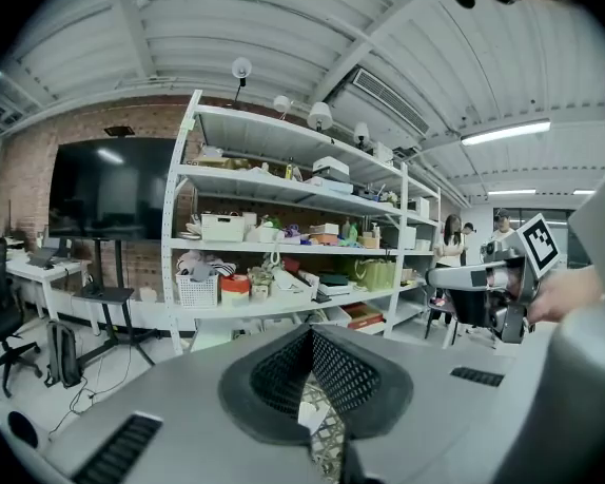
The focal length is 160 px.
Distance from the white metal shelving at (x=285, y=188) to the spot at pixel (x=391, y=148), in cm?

I'd say 209.6 centimeters.

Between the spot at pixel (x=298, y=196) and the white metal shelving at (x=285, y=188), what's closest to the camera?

The white metal shelving at (x=285, y=188).

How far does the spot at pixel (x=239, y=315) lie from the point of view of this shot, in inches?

Somewhere near 36.4 inches.

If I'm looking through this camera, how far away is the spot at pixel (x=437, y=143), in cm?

180.5 centimeters.

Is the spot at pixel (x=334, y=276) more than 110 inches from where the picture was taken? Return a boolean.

false

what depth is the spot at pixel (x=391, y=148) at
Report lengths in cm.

Somewhere near 203.3 centimeters.

